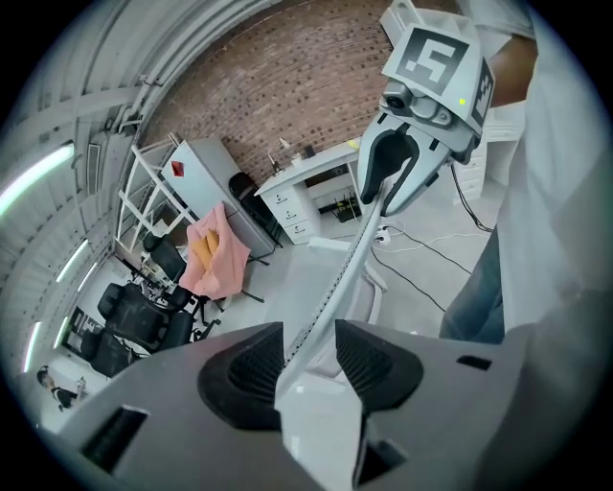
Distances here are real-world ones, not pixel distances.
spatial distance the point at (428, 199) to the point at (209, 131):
99.6 inches.
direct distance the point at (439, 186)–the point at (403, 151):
69.9 inches.
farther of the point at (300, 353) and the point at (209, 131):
The point at (209, 131).
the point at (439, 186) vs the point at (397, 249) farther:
The point at (439, 186).
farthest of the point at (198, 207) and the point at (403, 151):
The point at (198, 207).
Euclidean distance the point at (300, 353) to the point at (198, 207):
67.0 inches.
